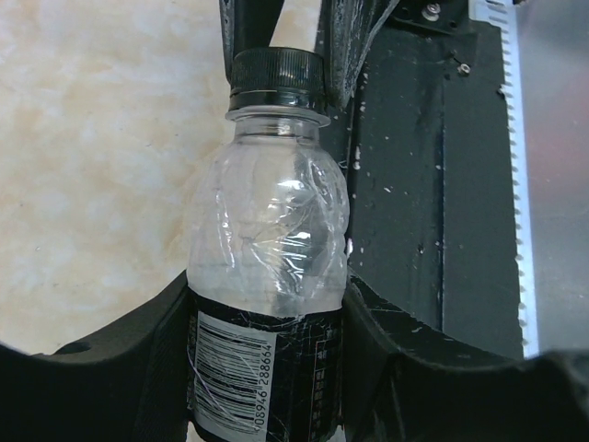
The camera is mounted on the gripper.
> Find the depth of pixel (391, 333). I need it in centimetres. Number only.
8.7
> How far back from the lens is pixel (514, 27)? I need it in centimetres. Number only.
34.7
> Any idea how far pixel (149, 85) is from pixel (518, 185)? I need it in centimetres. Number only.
26.5
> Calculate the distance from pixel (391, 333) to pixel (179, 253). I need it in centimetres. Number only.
16.3
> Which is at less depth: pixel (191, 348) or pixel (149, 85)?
pixel (191, 348)
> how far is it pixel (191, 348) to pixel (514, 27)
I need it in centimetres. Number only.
37.9
